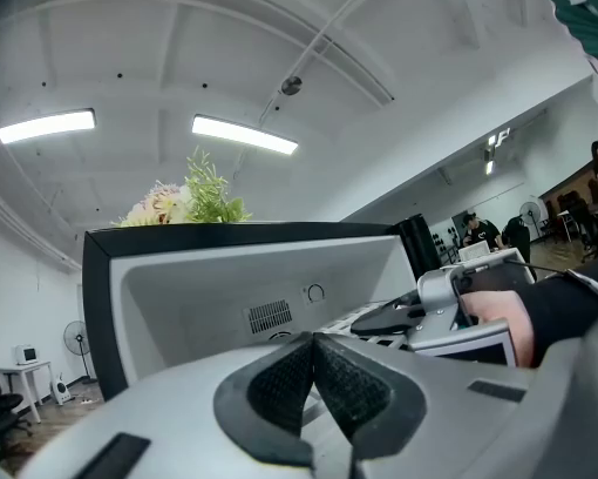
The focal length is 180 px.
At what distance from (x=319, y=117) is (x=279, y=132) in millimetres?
697

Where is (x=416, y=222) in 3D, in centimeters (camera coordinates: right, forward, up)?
(20.5, 27.3, 3.1)

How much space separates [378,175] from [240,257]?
300.4 cm

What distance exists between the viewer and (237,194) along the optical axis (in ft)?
13.06

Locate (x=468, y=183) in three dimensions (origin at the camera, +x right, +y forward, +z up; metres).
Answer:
(4.494, 3.490, 1.554)

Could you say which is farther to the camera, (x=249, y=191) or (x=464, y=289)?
(x=249, y=191)

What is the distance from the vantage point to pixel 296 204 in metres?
4.25

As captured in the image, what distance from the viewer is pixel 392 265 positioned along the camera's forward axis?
0.968ft

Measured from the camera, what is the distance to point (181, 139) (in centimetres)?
228.2

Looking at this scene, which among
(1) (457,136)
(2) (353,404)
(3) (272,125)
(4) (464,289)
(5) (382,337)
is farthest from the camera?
(3) (272,125)

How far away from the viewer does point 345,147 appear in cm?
300.8

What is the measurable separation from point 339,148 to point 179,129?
2.70 m

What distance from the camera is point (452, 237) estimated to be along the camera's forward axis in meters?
4.06

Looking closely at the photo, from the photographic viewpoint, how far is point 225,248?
0.433ft

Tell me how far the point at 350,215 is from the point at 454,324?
3246mm

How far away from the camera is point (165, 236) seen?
0.11m

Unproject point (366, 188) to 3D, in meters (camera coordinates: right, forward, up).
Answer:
(1.134, 2.825, 0.875)

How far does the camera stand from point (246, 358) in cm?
6.5

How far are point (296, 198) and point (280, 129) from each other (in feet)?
5.71

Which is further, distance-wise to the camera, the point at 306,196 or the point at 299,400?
the point at 306,196

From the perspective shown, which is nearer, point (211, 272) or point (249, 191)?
point (211, 272)

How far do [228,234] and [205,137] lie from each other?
3135mm

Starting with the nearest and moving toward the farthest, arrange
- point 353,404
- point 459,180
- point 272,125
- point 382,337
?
point 353,404 → point 382,337 → point 272,125 → point 459,180
